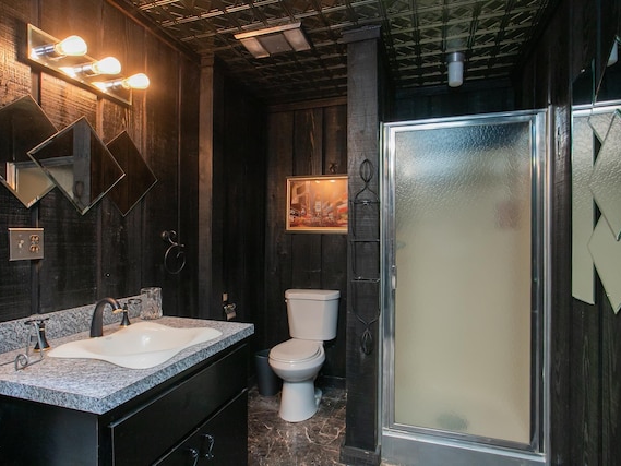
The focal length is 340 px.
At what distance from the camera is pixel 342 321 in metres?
2.86

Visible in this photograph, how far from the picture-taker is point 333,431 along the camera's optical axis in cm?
222

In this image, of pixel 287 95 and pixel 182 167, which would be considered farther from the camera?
pixel 287 95

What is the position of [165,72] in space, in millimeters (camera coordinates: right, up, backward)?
(-840, 929, -1989)

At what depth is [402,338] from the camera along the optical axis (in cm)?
204

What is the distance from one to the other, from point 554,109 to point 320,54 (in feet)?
4.56

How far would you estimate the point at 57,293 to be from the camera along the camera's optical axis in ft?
4.55

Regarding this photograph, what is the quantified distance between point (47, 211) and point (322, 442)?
1.91 metres

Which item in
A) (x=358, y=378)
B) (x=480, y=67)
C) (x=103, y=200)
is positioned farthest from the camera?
(x=480, y=67)

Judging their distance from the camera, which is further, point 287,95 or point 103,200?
point 287,95

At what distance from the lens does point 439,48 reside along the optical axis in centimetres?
215

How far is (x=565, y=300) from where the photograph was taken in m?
1.58

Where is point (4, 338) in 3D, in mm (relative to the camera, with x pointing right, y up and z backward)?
(-1031, -357, -1160)

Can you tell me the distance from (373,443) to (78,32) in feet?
8.19

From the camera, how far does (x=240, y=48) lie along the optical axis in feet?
7.23

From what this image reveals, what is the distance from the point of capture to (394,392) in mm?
2033

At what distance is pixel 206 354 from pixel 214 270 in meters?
1.15

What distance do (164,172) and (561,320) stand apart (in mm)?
2195

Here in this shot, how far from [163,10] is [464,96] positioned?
7.04ft

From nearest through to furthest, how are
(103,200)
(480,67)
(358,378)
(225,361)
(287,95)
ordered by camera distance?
(225,361), (103,200), (358,378), (480,67), (287,95)

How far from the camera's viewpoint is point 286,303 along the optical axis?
285 cm

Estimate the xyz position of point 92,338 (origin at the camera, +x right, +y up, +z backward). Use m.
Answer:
(-0.83, -0.40, -1.30)

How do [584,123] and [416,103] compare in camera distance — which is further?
[416,103]
